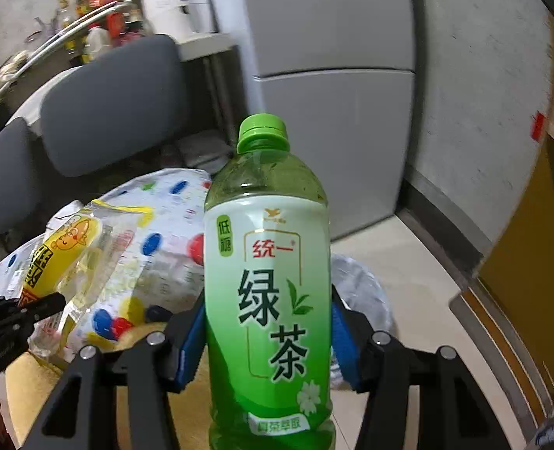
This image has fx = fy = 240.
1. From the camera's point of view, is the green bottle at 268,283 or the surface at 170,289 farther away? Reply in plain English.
The more distant is the surface at 170,289.
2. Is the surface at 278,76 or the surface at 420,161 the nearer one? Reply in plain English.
The surface at 278,76 is closest.
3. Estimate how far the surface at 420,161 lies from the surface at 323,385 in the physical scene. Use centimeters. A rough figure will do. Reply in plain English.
It's about 95 centimeters.
